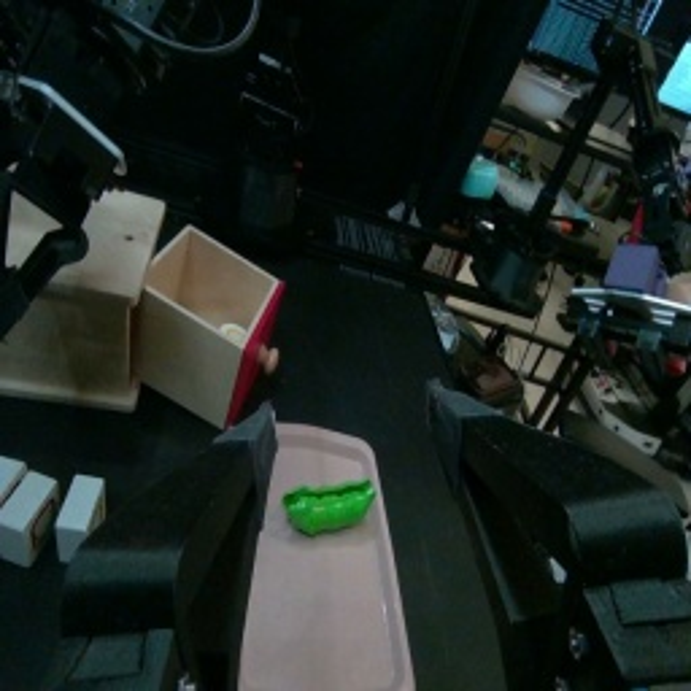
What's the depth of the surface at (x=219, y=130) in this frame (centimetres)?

79 centimetres

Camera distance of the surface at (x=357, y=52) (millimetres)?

750 millimetres

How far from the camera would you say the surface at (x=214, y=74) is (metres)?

0.75 metres

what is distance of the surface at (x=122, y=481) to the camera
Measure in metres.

0.38 metres

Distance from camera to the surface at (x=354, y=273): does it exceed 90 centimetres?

no

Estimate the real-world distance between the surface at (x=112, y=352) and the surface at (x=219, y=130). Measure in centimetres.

51 centimetres

